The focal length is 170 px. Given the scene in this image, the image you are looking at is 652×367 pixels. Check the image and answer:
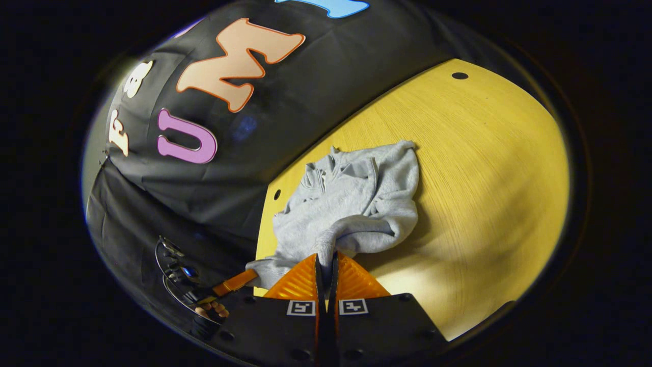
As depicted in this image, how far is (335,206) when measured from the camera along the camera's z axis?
0.330 m

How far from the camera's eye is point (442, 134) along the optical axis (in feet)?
0.829

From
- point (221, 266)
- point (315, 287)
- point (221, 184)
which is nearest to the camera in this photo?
point (315, 287)

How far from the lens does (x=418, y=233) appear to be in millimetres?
219

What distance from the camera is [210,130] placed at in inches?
17.53

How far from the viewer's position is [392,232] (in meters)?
0.176

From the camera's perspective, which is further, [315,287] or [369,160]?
[369,160]

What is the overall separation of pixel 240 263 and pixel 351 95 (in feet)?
4.071

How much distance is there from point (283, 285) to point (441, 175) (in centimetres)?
28.5

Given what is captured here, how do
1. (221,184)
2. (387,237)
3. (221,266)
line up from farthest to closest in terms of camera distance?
(221,266) > (221,184) > (387,237)

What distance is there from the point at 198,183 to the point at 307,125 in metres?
0.604

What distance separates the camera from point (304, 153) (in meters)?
0.643

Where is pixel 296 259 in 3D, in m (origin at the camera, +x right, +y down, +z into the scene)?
(-0.070, 0.190, 0.341)

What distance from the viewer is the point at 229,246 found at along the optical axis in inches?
34.16

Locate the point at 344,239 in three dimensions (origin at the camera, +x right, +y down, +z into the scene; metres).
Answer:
(0.017, 0.058, 0.151)

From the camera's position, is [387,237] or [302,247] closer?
[387,237]

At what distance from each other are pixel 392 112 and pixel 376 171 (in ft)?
0.898

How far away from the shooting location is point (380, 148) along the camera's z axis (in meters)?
0.341

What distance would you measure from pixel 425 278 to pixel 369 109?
0.542 m

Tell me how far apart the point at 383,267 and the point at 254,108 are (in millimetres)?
574

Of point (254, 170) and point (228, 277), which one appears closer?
point (254, 170)

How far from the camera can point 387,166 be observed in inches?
10.63

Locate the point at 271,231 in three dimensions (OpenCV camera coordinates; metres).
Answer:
(-0.215, 0.192, 0.588)
